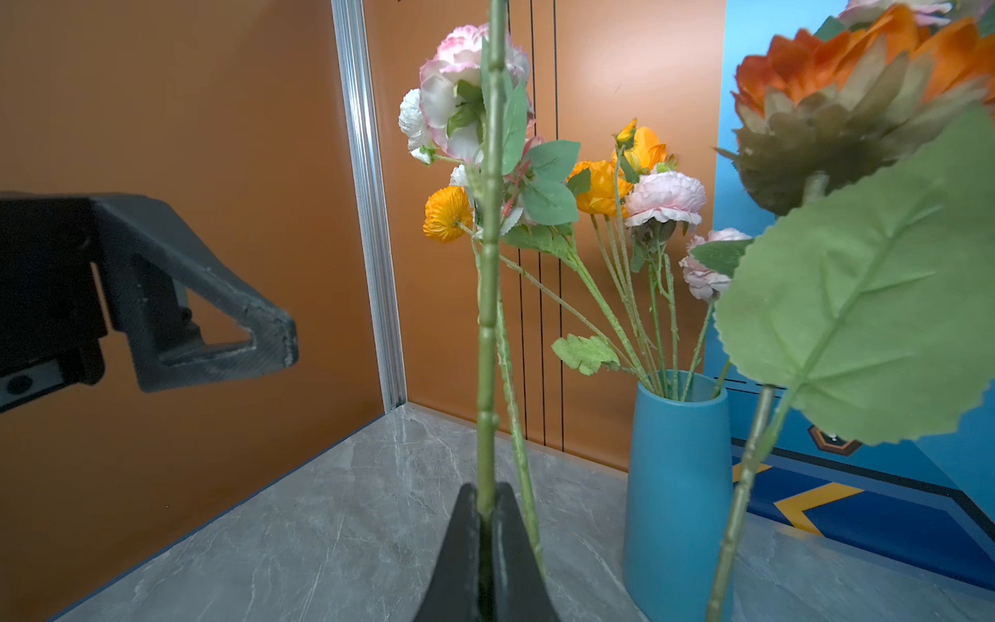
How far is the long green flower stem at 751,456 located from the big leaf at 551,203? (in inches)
~6.5 in
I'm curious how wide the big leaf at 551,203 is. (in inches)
~1.3 in
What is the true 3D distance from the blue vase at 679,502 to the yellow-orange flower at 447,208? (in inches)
~13.0 in
